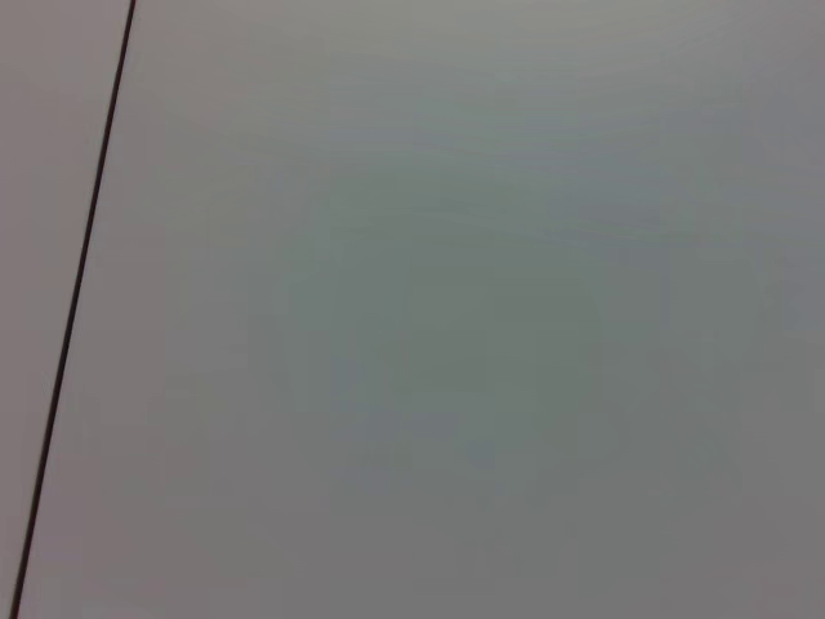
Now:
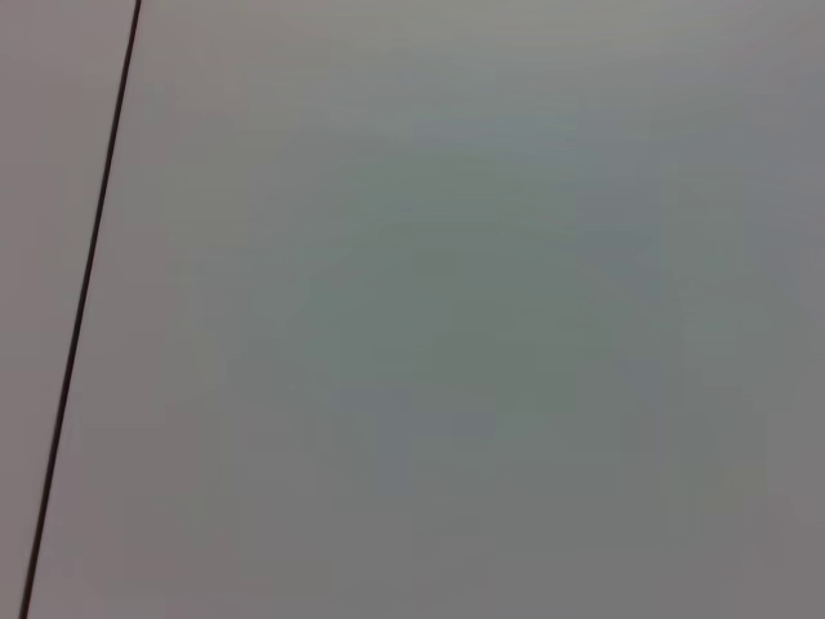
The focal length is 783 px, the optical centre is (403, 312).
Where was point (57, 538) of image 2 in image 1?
[49, 531]
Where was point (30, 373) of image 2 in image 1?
[23, 368]
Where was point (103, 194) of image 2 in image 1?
[97, 190]
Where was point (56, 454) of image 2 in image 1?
[48, 448]
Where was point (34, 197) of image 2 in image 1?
[28, 193]
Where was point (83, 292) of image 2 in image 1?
[76, 287]
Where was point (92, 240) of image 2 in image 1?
[86, 236]
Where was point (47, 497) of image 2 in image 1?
[39, 491]
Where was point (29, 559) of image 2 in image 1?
[21, 552]
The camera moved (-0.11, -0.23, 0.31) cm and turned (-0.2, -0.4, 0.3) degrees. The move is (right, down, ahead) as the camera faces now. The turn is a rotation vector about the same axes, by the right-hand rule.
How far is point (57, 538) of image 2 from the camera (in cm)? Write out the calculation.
Match in image 1: (49, 531)
Lens distortion: small
Without the rotation = (49, 531) rotated by (0.2, 0.4, -0.3) degrees = (57, 529)
Shift in y = 529 − 538 = -9 px, too small to triangulate
Depth by eye ≈ 32.4 cm
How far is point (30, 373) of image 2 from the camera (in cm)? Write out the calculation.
Match in image 1: (23, 368)
Lens distortion: small
Without the rotation = (23, 368) rotated by (0.2, 0.4, -0.3) degrees = (30, 367)
Shift in y = 367 − 373 = -6 px, too small to triangulate
Depth by eye ≈ 34.1 cm
